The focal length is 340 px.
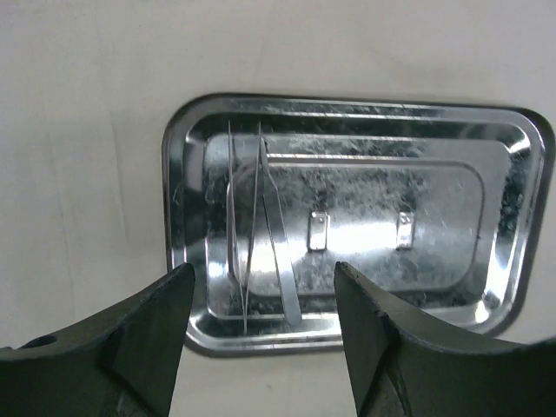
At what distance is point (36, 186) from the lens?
190mm

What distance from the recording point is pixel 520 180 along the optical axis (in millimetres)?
229

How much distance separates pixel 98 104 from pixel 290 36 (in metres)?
0.114

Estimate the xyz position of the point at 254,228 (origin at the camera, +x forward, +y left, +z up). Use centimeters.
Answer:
(21.0, 1.8, -1.0)

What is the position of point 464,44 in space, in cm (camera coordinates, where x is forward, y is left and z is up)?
(20.6, -11.1, 10.3)

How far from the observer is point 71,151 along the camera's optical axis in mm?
188

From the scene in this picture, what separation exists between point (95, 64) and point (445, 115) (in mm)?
207

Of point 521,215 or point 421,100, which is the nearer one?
point 421,100

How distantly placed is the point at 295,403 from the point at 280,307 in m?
0.079

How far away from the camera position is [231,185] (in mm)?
203

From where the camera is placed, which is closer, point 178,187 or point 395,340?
point 395,340

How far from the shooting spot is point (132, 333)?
0.084 metres

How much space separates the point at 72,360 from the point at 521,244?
0.907 ft

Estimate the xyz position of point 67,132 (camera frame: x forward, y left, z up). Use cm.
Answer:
(18.6, 12.0, 4.4)

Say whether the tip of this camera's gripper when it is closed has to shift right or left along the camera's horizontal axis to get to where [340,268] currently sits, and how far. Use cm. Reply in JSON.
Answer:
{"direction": "right", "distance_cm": 3.2}

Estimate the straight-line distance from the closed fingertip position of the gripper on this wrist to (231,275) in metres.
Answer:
0.074

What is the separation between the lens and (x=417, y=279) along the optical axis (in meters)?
0.236

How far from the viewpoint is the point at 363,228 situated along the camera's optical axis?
222 millimetres

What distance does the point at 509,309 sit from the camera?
0.251 meters

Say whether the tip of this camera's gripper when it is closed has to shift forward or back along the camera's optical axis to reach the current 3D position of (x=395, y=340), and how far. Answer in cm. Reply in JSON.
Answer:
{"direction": "back", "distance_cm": 7.4}

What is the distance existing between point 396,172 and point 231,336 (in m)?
0.152

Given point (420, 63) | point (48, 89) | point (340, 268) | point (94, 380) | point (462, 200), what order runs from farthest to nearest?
point (462, 200) → point (420, 63) → point (48, 89) → point (340, 268) → point (94, 380)

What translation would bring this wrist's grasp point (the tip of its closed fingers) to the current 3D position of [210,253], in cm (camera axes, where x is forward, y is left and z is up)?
(6.3, 3.7, -0.2)

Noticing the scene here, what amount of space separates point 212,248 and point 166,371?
0.346ft

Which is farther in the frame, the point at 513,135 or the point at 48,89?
the point at 513,135

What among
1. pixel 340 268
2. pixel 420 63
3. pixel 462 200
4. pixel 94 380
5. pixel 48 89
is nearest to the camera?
pixel 94 380

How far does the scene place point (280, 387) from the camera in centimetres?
24.0
